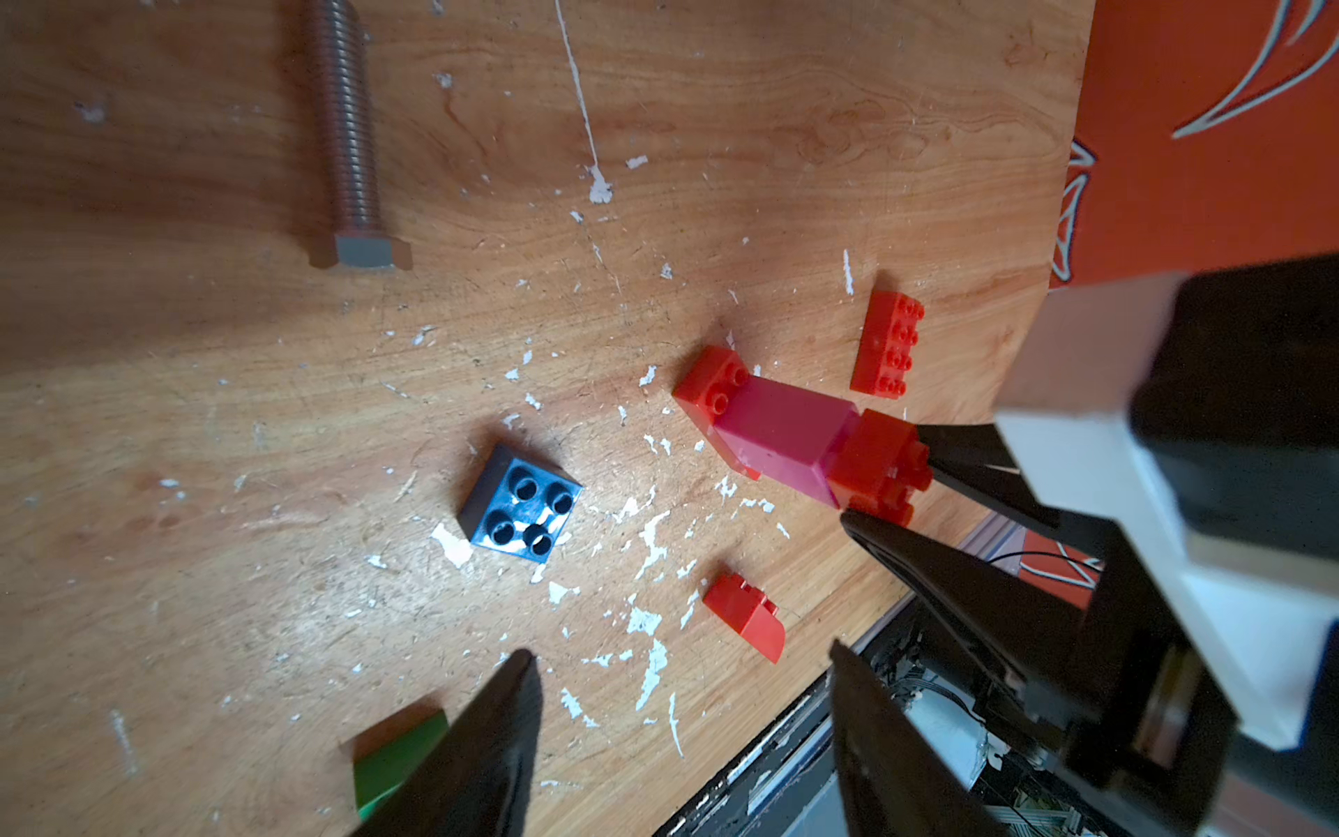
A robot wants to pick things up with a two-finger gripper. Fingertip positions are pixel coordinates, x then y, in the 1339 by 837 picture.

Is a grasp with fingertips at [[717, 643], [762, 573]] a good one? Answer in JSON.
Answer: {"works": true}

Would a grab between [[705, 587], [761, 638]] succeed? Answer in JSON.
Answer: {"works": true}

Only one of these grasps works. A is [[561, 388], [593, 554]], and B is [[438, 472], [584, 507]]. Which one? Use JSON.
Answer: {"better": "B", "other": "slips"}

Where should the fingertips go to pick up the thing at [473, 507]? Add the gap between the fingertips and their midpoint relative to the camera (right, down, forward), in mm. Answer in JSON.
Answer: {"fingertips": [[451, 474], [571, 519]], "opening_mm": 54, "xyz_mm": [-62, 34, 183]}

